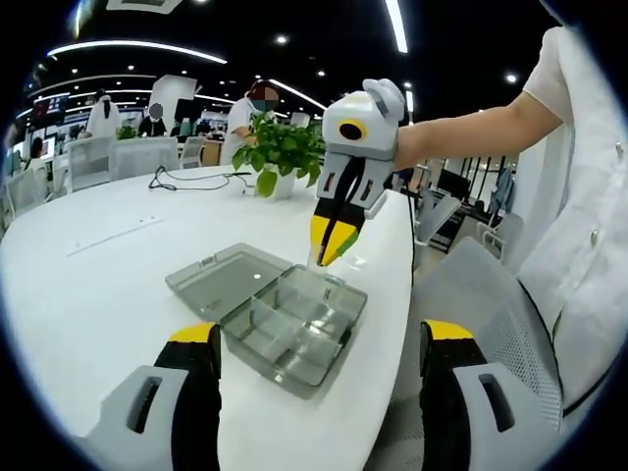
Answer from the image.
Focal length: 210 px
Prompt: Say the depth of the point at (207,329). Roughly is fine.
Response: 4 inches or so.

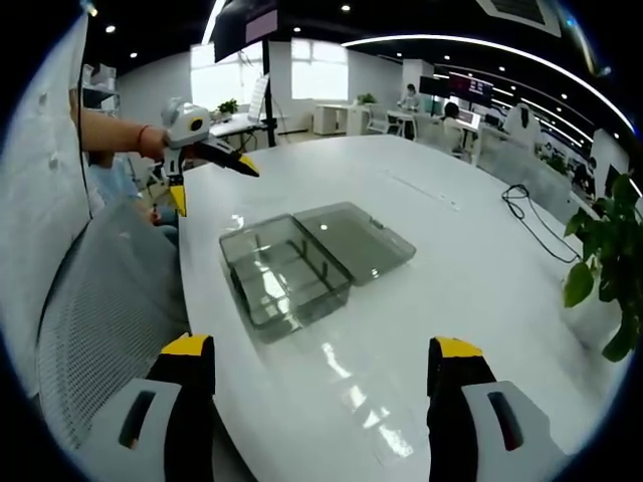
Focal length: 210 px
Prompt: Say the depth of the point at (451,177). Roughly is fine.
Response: 25 inches or so.

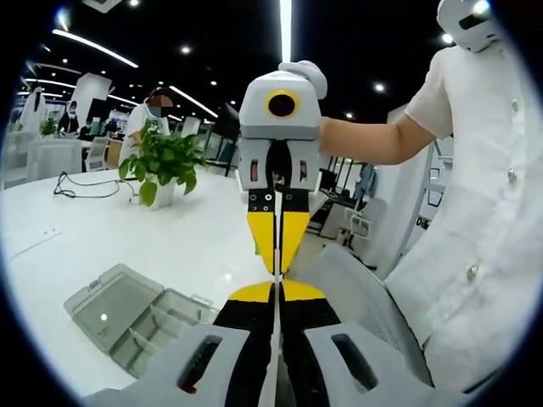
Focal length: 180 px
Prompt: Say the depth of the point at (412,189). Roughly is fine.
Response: 65 inches or so.

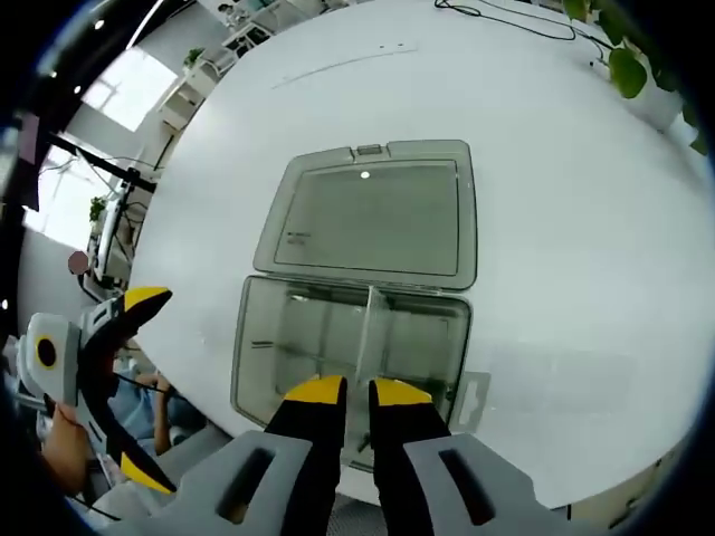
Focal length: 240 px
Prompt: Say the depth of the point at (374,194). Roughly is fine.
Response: 7 inches or so.

